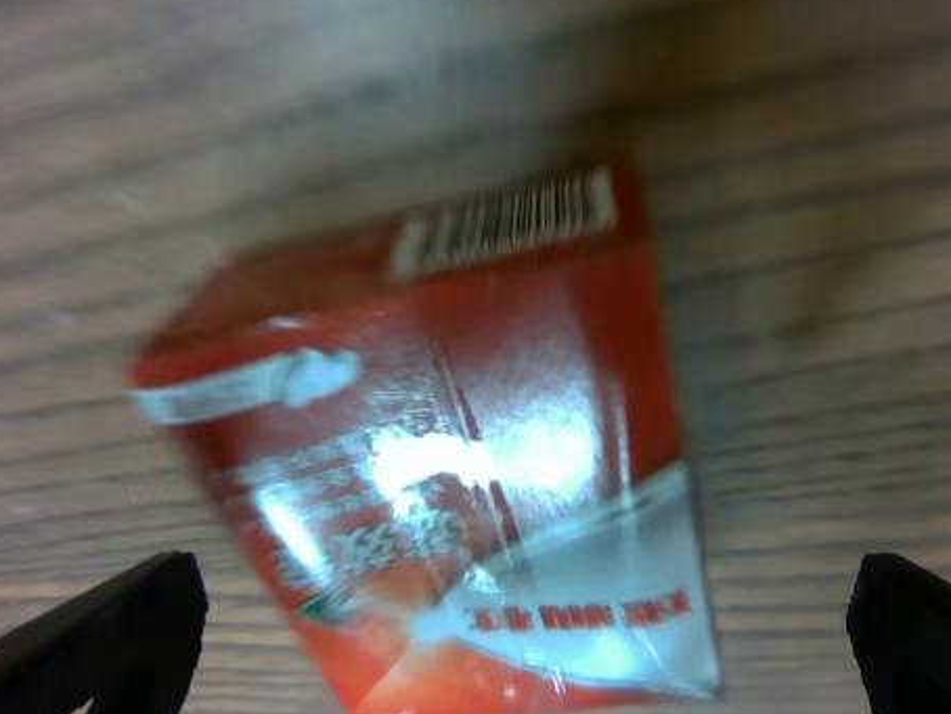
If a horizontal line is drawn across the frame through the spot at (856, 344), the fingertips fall below it.
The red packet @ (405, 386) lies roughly 3.3cm from the fingertips.
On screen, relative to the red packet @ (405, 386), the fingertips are lower.
